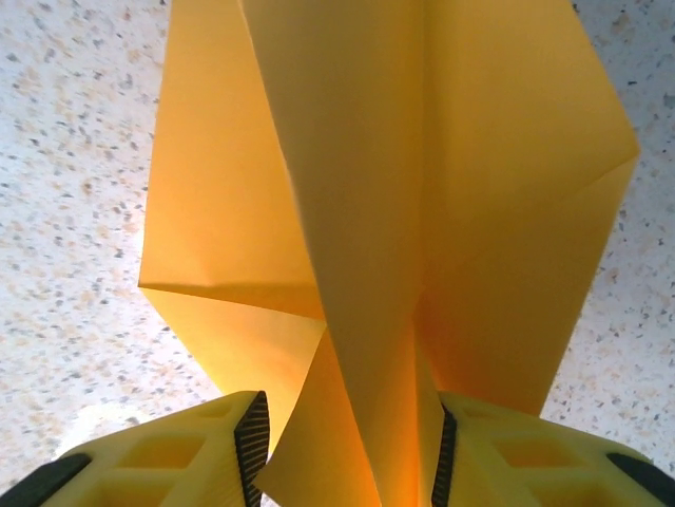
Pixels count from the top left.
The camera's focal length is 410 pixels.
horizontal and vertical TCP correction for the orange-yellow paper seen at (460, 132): right: 1.1 inches / up: 2.2 inches
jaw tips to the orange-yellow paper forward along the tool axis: 1.3 inches
